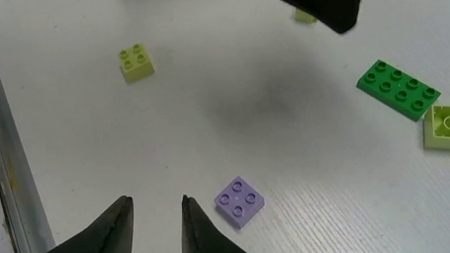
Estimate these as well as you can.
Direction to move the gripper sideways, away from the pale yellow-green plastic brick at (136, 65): right.
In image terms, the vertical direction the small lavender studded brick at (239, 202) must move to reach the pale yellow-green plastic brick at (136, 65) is up.
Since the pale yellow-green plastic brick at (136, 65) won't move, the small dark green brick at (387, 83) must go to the left in the image to meet it.
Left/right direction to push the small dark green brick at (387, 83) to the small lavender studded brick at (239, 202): left.
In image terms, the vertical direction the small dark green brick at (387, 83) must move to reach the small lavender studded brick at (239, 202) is down.
